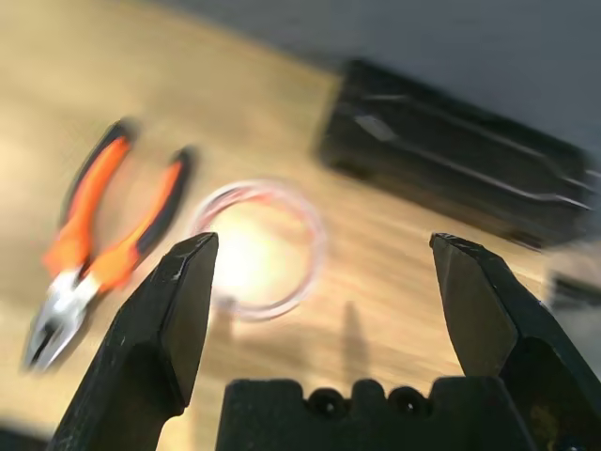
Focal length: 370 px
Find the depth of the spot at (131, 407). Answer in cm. 7.1 cm
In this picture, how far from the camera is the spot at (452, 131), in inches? 9.9 in
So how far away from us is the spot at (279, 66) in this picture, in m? 0.283 m
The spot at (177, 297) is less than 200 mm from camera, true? yes
